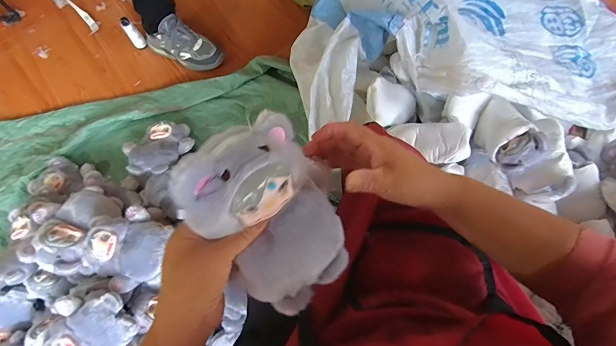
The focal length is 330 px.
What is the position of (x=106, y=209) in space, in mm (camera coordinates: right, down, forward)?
(-474, 86, 788)

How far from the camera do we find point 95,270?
710 millimetres

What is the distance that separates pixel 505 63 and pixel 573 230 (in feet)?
1.541

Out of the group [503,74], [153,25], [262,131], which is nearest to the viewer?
[262,131]

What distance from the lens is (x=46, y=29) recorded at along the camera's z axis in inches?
43.14

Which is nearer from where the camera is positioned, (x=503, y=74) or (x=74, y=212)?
(x=503, y=74)

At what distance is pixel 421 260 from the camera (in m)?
0.450

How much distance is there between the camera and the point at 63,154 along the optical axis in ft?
3.104

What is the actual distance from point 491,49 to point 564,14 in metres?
0.321

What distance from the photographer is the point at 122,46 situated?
1.091m

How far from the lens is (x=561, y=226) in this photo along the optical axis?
0.344 metres

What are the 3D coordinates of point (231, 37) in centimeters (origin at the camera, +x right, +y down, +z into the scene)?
(-24.6, -43.7, 107.6)

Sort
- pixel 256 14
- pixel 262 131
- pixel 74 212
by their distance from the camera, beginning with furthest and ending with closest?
1. pixel 256 14
2. pixel 74 212
3. pixel 262 131

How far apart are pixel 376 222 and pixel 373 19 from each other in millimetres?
446

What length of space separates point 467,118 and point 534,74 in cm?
15.5

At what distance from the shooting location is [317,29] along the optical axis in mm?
800

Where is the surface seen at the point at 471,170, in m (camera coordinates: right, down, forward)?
(0.364, -0.006, 0.745)

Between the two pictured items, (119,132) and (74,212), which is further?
(119,132)

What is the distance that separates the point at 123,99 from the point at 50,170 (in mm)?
278

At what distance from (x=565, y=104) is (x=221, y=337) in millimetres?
915

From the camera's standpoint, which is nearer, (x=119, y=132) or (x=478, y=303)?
(x=478, y=303)

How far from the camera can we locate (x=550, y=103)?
0.703m

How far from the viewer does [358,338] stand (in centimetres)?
36.7
